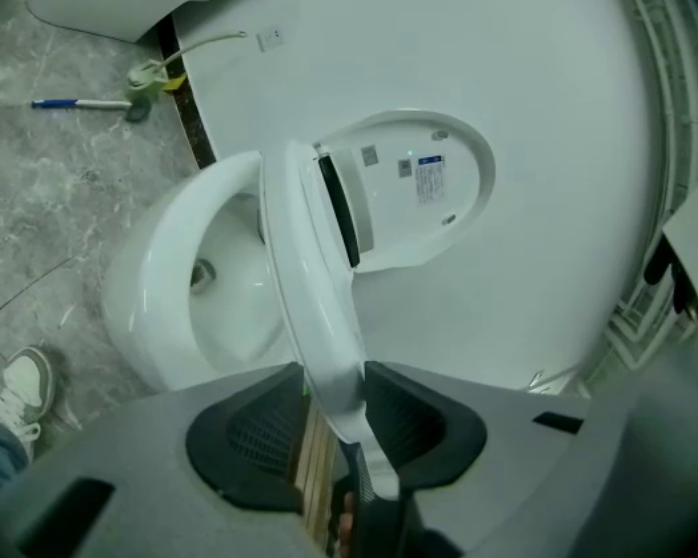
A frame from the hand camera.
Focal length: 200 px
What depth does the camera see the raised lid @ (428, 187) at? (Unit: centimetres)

The camera is 55.0 centimetres from the raised lid @ (428, 187).

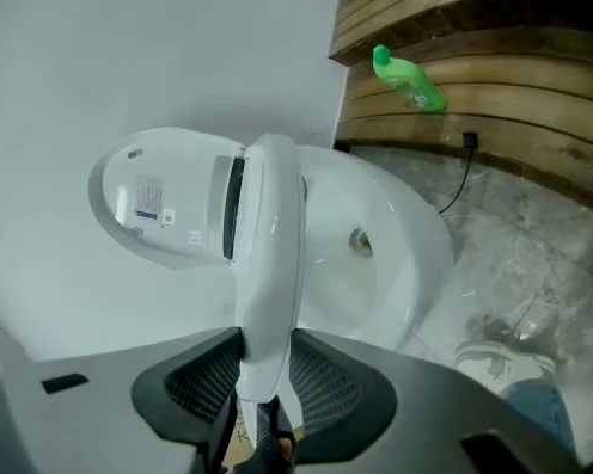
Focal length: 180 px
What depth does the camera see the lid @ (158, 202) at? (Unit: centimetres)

The camera is 47.3 centimetres from the lid @ (158, 202).

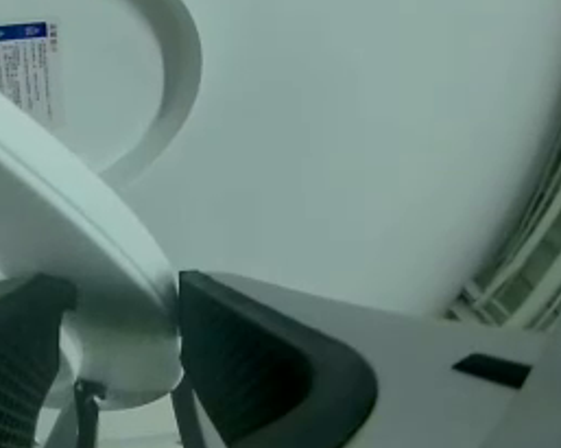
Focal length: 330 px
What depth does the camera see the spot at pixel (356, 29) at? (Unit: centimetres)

The camera is 53.0 centimetres from the spot at pixel (356, 29).

